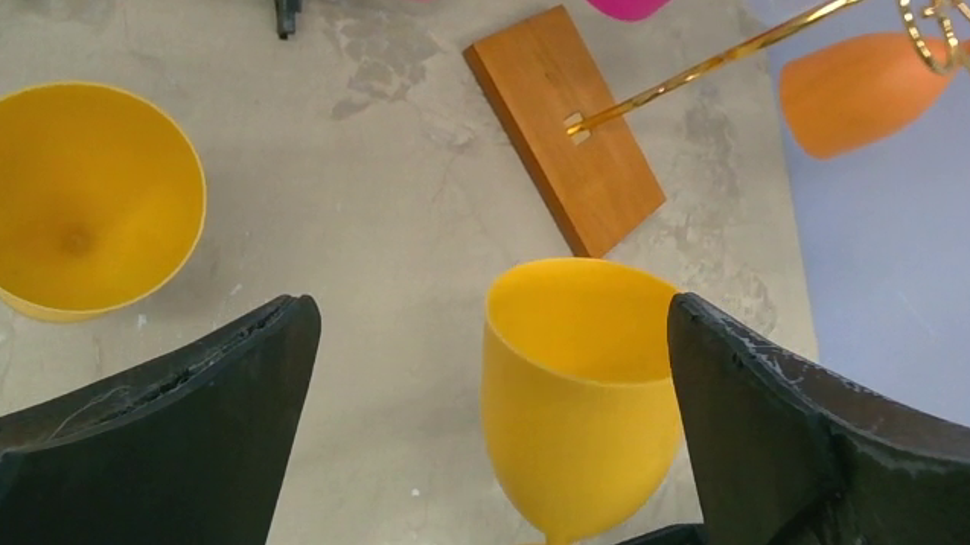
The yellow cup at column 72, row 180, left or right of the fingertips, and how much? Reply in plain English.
Roughly 19.7 centimeters to the left for the yellow cup at column 72, row 180.
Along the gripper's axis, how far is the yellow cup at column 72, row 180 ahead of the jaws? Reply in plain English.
Roughly 12.3 centimeters.
